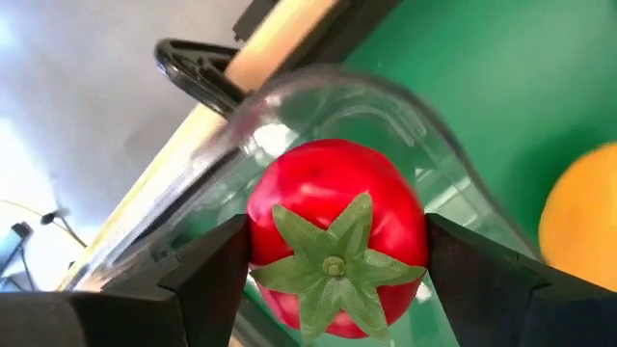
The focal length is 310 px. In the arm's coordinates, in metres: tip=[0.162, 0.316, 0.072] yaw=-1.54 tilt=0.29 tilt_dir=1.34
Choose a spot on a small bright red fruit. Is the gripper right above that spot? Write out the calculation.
Small bright red fruit: pixel (336, 240)
Going straight down, the gripper lands at: (339, 231)
Error right in the picture ≈ 0.003 m
Error up in the picture ≈ 0.007 m (as if seen from straight overhead; perspective puts the point's pixel below the landing spot)
Picture right, in the arm's axes = (cos(yaw), sin(yaw)) = (cos(-1.54), sin(-1.54)) = (0.031, -1.000)
Picture up, in the arm's axes = (-sin(yaw), cos(yaw)) = (1.000, 0.031)
Move = error right · picture right + error up · picture up = 0.003 · (0.031, -1.000) + 0.007 · (1.000, 0.031) = (0.007, -0.003) m
Goal = tip + move = (0.162, 0.316) + (0.007, -0.003) = (0.169, 0.313) m
Distance to move = √(0.007² + (-0.003)²) = 0.008 m
Lined up (within 0.02 m)? 0.008 < 0.02, so yes
